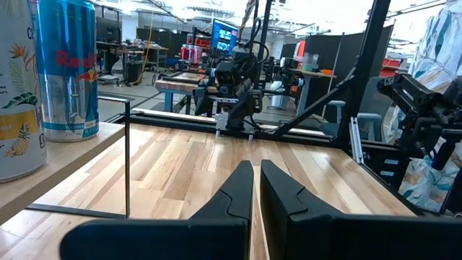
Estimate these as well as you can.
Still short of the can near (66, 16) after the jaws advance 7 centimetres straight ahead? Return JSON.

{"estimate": true}

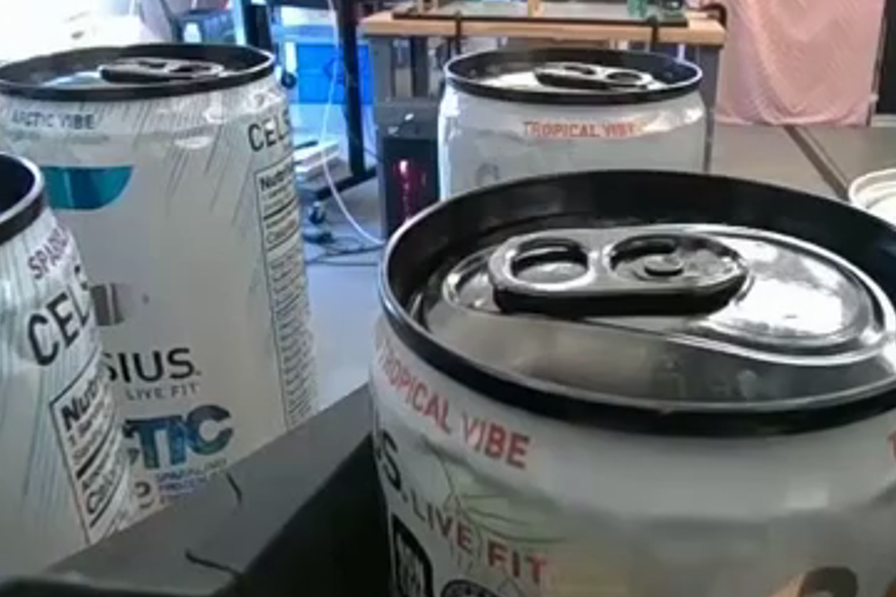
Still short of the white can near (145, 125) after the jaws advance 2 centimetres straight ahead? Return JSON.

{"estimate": true}

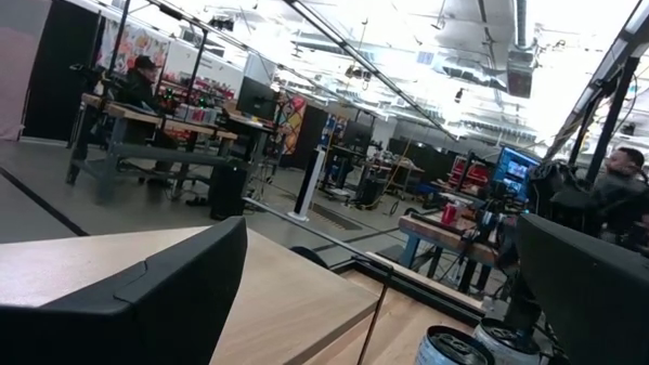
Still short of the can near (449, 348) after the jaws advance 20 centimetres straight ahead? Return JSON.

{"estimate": false}

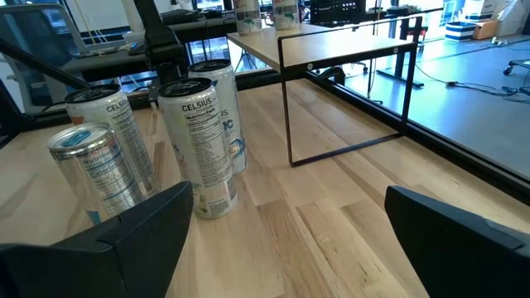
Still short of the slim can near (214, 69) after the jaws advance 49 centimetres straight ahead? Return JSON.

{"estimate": false}

